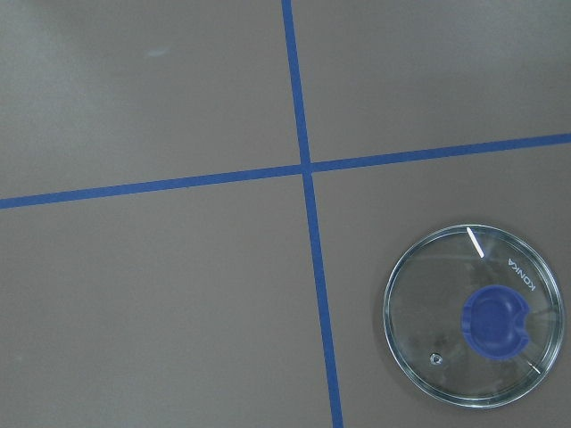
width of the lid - 174 millimeters
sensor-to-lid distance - 365 millimeters
